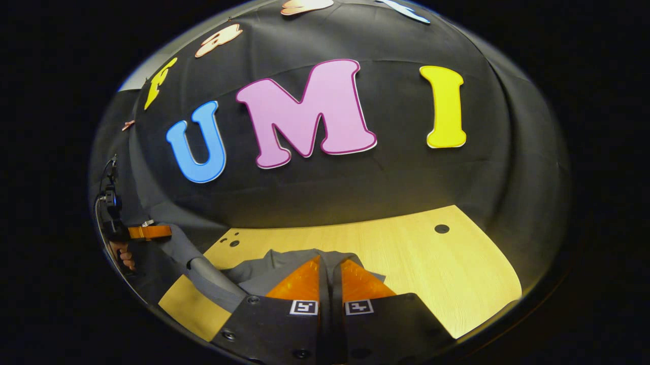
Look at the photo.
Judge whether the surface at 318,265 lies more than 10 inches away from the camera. No.
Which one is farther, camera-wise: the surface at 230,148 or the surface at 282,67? The surface at 230,148.
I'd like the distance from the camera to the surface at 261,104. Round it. About 15 inches.
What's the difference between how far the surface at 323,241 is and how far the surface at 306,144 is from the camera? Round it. About 5 inches.
